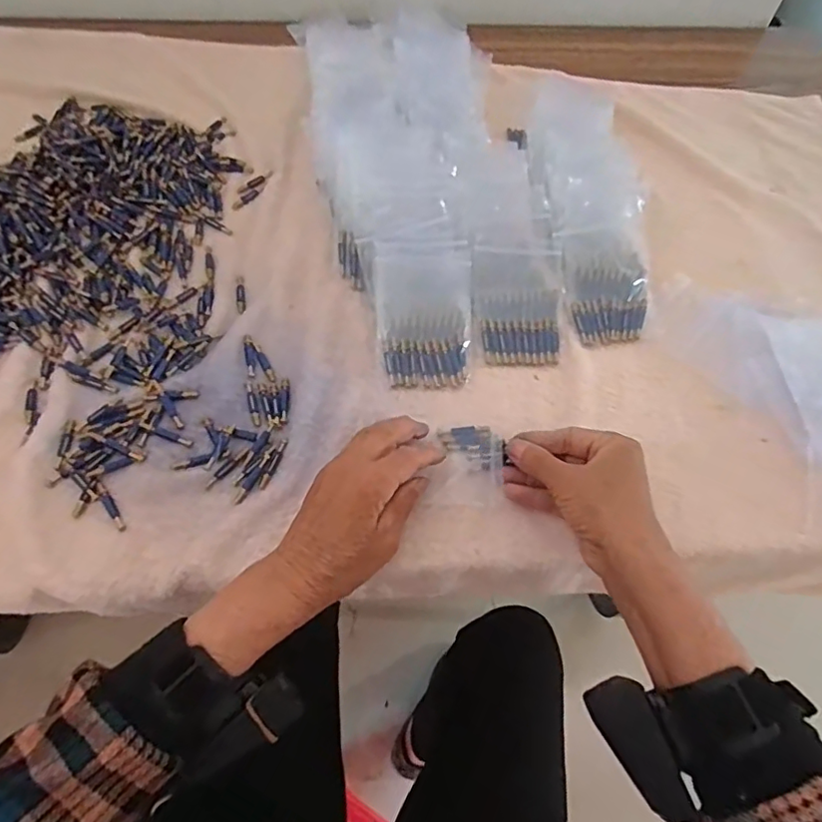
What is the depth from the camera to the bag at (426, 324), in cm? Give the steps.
Opposite edges: (418, 244), (418, 387)
Physical span across the view ≈ 11.8 cm
Apparent span = 387 - 244 = 143 px
Focal length ≈ 570 px
Distance from the camera = focal length × physical span / apparent span = 570 × 11.8 / 143 = 47.0 cm
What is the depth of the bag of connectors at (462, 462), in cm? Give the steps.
Opposite edges: (468, 425), (468, 506)
Physical span across the view ≈ 5.9 cm
Apparent span = 506 - 425 = 81 px
Distance from the camera = focal length × physical span / apparent span = 570 × 5.9 / 81 = 41.5 cm
